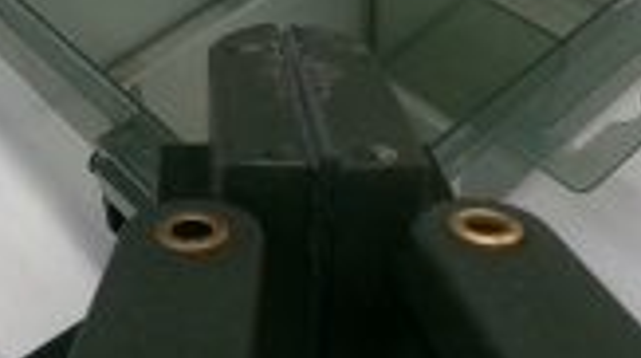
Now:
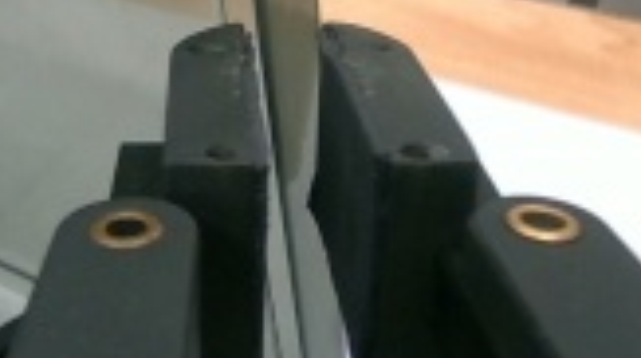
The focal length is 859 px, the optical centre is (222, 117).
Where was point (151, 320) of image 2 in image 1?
on the gripper
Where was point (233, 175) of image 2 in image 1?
on the gripper
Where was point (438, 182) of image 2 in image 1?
on the gripper
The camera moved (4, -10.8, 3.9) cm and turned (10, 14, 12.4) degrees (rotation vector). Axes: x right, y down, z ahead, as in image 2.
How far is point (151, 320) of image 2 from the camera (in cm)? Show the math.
In image 1: it moves with the camera, so can't triangulate
Estimated depth ≈ 6.1 cm
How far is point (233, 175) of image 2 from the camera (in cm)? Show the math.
In image 1: it moves with the camera, so can't triangulate
Estimated depth ≈ 7.6 cm
